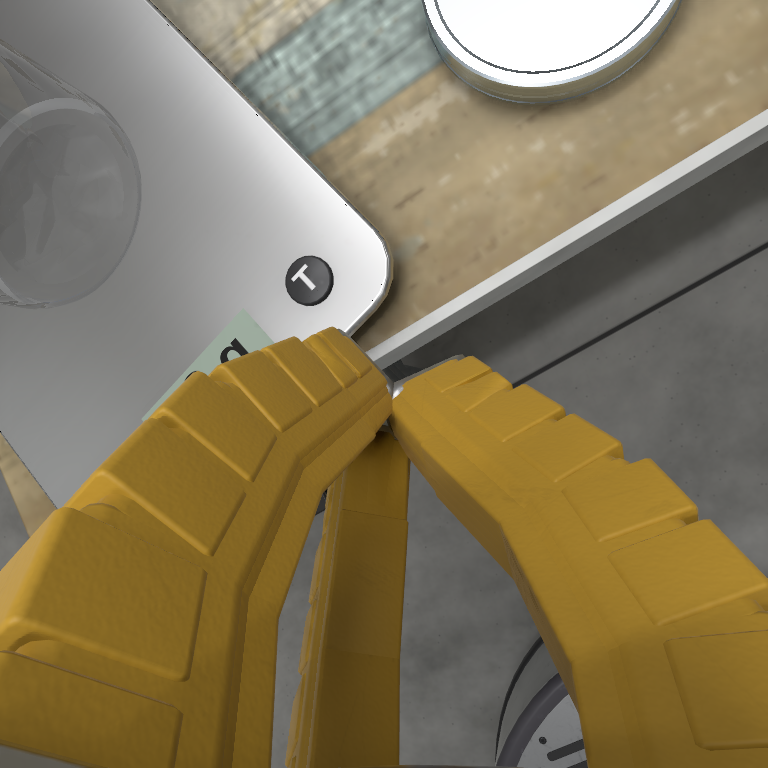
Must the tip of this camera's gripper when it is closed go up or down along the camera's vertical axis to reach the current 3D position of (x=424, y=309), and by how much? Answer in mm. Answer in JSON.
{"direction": "up", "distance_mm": 34}

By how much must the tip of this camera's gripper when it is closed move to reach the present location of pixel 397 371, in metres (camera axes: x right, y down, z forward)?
(0.017, -0.022, 0.632)

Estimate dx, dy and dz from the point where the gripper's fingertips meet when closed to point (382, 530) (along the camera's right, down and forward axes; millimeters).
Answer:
(0, 22, -18)

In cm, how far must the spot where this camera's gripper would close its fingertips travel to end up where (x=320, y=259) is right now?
9.9

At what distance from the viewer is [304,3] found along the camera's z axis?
0.24 meters

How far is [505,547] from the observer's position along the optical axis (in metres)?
0.09

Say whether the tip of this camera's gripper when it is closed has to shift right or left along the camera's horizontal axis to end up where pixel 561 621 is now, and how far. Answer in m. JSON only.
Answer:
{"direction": "right", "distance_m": 0.021}

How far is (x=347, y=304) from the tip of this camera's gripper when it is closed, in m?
0.09

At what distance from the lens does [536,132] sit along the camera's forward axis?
0.22m

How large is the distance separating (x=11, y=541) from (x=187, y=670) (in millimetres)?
1398

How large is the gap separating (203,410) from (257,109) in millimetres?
188

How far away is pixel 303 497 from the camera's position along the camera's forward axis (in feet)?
0.27

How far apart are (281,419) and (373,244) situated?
0.14m

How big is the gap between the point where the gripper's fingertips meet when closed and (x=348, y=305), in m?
0.09

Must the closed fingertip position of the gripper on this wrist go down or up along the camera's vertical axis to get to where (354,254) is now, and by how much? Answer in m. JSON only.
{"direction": "up", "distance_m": 0.052}

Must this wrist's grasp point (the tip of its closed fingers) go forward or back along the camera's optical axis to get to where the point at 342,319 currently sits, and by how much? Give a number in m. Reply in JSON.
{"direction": "forward", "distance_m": 0.082}

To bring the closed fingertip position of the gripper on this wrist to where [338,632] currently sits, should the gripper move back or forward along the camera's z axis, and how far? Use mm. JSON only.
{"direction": "back", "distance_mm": 30}

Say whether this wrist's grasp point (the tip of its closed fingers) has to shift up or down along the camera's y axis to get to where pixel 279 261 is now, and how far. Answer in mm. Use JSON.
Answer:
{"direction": "up", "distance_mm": 51}

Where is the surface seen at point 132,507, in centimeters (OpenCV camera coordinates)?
(-2.4, 1.2, 5.9)

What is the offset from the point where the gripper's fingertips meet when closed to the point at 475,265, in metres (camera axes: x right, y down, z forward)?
(0.033, -0.049, 0.088)
